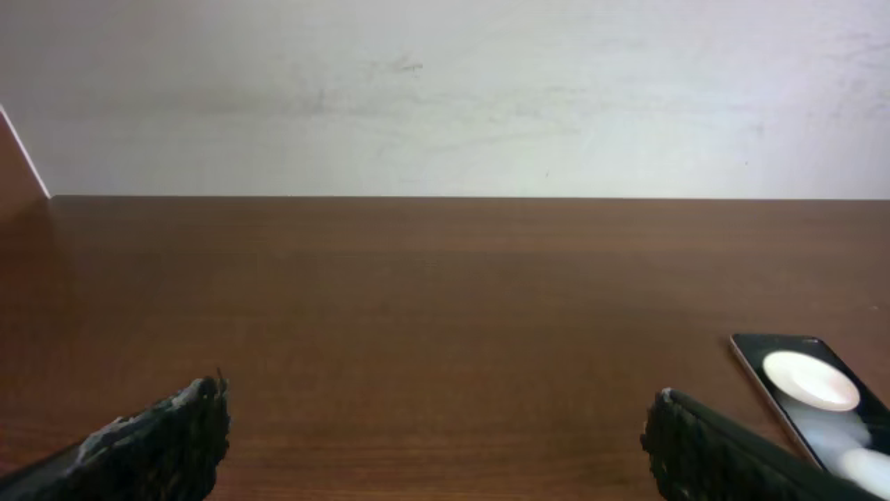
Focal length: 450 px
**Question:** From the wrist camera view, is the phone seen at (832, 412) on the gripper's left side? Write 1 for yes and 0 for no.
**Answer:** 0

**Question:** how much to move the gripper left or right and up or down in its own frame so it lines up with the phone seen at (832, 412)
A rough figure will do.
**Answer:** Right by 26 cm, then down by 16 cm.

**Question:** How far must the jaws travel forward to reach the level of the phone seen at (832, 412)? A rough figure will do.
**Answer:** 15 cm.

